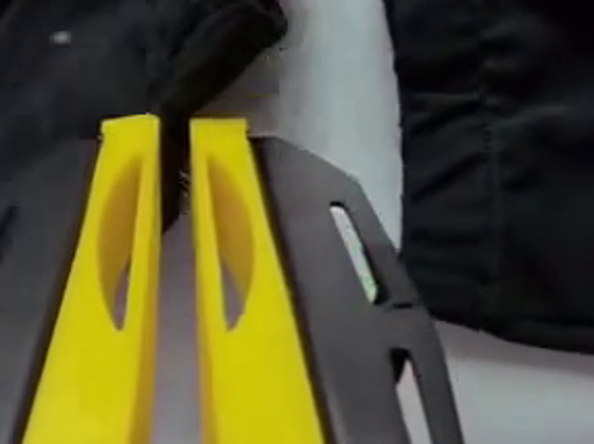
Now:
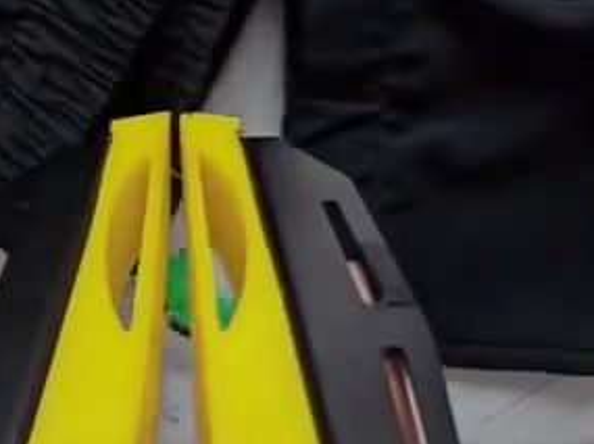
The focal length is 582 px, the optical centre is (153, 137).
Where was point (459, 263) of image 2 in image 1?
[587, 238]
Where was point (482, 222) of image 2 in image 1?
out of view
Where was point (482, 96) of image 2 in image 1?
[581, 70]
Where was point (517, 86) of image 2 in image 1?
out of view
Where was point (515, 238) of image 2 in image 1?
out of view
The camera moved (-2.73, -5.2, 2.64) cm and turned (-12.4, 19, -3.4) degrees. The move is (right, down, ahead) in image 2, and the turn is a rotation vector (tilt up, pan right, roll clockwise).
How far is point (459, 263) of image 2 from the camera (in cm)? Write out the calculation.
Match in image 1: (587, 238)
Lens distortion: too large to triangulate
Depth by eye ≈ 22.0 cm
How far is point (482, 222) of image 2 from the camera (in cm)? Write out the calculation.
Match in image 1: out of view, so can't triangulate
Depth by eye ≈ 22.0 cm
